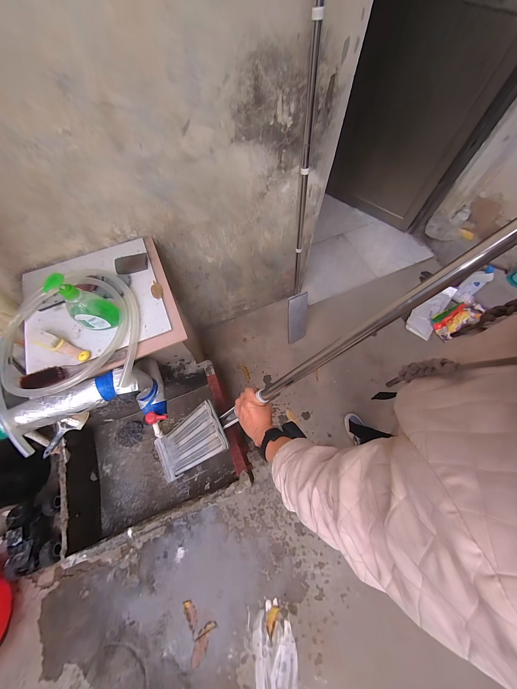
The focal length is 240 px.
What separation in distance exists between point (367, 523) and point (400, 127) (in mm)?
1887

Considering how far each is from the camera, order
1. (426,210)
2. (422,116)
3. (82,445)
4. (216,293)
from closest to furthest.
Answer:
(82,445), (216,293), (422,116), (426,210)

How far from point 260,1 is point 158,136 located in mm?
311

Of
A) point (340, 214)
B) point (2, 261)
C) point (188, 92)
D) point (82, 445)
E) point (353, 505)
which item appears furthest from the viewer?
point (340, 214)

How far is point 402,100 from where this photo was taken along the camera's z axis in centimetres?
123.2

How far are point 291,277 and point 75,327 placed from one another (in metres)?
0.977

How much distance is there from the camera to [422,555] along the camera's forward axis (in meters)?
0.148

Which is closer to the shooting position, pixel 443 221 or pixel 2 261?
pixel 2 261

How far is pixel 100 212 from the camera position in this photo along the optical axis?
0.644m

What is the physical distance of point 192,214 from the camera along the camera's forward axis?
76.0cm

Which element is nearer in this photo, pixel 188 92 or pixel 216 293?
pixel 188 92

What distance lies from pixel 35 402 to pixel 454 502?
2.555ft

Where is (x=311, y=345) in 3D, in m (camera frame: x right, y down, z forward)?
(0.326, 0.003, 1.461)

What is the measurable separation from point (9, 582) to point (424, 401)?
5.428 feet

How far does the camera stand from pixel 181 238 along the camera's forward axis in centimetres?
81.5

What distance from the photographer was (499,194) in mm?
1274

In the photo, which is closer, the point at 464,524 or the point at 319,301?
the point at 464,524

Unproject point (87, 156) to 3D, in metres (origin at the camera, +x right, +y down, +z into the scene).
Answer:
(-0.384, -0.423, 0.537)

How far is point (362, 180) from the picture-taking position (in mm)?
1599

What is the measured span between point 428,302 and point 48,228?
1.793m

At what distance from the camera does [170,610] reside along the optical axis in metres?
0.927

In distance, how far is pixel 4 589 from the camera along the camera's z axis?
0.956m

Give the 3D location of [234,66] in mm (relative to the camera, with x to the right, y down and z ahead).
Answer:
(-52, -614, 529)
